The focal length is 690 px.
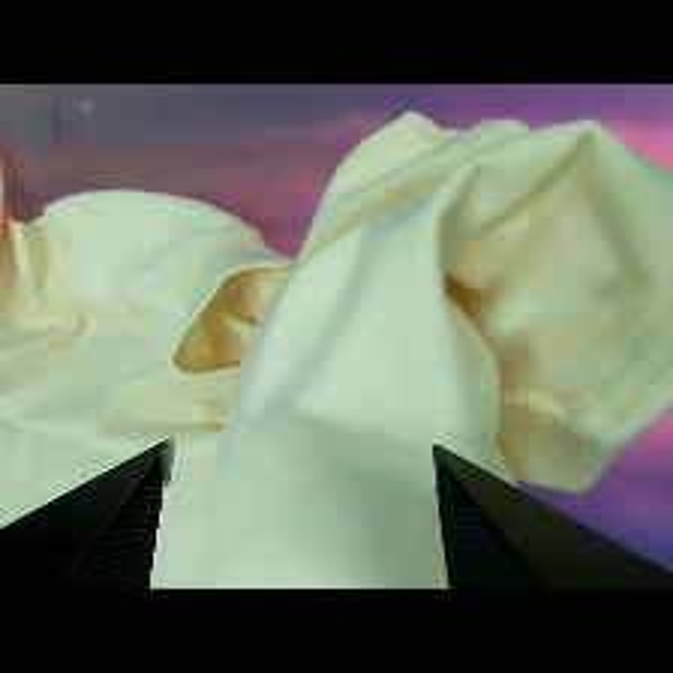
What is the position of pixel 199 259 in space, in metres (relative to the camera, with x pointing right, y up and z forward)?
(-0.039, 0.049, 0.294)

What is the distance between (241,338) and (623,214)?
0.173 meters

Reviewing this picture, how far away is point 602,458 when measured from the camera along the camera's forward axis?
0.595 feet

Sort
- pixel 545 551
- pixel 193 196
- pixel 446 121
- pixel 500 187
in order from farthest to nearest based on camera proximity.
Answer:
pixel 193 196 → pixel 446 121 → pixel 500 187 → pixel 545 551

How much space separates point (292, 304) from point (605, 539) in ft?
0.383

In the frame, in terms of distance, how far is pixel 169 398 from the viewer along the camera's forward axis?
0.308 meters

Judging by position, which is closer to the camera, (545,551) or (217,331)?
(545,551)

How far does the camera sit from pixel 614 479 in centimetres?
21.0

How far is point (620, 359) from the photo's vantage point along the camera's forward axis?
0.168 meters

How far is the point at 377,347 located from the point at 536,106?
95 millimetres

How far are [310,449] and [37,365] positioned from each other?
0.222 metres

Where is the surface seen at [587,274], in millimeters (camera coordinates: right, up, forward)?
(72, 24, 167)

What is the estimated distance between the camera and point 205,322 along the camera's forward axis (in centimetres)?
28.7

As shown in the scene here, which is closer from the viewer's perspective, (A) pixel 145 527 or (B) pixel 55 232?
(A) pixel 145 527

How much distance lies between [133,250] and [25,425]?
0.112 m

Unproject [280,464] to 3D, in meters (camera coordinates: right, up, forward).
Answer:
(-0.003, -0.028, 0.211)

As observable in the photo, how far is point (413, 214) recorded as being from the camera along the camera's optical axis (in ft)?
0.556

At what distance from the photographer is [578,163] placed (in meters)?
0.154

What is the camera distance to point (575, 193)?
16.0cm

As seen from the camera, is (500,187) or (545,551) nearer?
(545,551)

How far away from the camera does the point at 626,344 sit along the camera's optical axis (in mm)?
165

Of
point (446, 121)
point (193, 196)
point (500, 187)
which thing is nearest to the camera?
point (500, 187)

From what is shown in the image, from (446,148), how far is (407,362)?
0.217 ft
